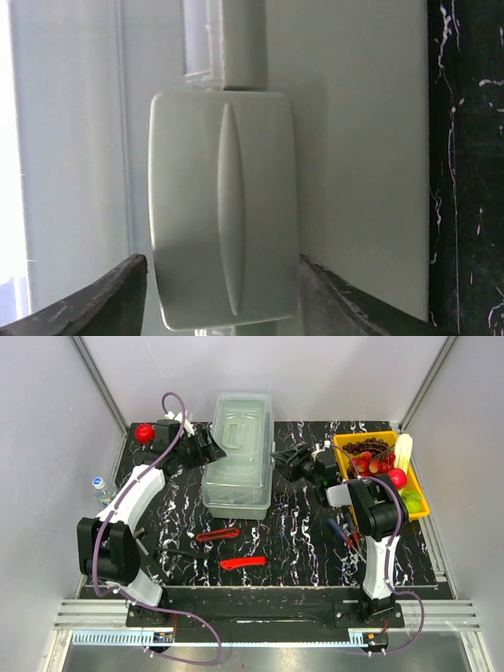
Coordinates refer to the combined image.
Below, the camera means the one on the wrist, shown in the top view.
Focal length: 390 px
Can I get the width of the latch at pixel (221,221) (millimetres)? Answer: 55 mm
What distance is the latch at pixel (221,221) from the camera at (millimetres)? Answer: 143 mm
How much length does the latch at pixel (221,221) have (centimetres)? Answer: 8.6 cm
